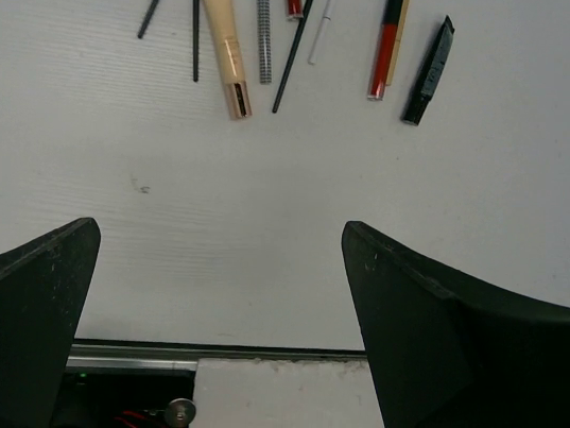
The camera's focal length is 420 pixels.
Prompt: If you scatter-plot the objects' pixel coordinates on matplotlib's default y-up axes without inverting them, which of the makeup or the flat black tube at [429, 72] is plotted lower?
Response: The makeup

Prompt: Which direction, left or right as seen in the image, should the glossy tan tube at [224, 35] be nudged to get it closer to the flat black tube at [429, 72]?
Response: Right

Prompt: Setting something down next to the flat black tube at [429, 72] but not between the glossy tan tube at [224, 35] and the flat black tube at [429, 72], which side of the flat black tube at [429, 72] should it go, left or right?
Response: Right

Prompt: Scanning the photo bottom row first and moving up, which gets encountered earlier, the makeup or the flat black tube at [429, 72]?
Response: The flat black tube

